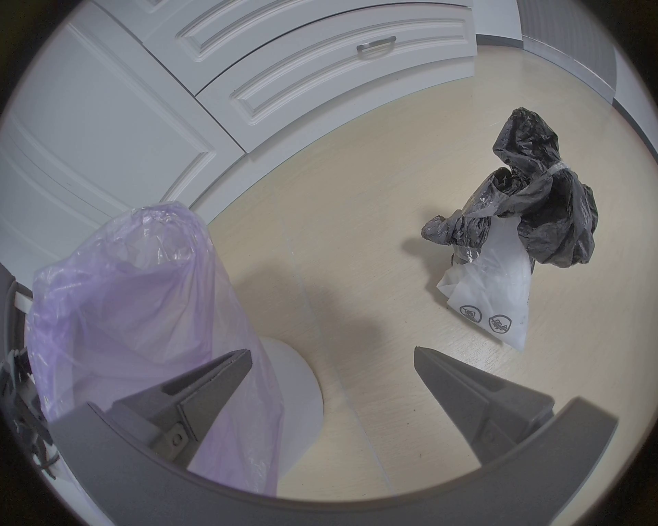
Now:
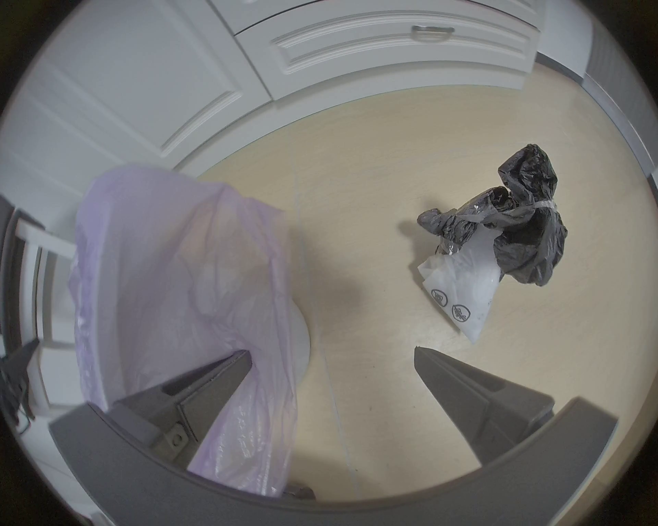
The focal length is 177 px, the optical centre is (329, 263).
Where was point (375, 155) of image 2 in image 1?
[358, 181]
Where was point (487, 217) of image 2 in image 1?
[500, 205]
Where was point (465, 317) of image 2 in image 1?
[506, 327]
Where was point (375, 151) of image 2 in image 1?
[357, 177]
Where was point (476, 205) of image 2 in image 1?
[482, 198]
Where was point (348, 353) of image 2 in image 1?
[382, 403]
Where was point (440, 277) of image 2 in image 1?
[466, 290]
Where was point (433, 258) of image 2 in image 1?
[451, 271]
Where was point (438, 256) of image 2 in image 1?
[457, 267]
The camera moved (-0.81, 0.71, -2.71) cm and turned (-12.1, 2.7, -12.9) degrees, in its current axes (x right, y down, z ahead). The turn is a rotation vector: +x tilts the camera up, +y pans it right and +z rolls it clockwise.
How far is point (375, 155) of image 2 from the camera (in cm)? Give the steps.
Match in image 1: (358, 181)
Lens distortion: too large to triangulate
Depth by eye ≈ 29.6 cm
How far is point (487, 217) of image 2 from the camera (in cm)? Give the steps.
Match in image 1: (500, 205)
Lens distortion: too large to triangulate
Depth by eye ≈ 12.0 cm
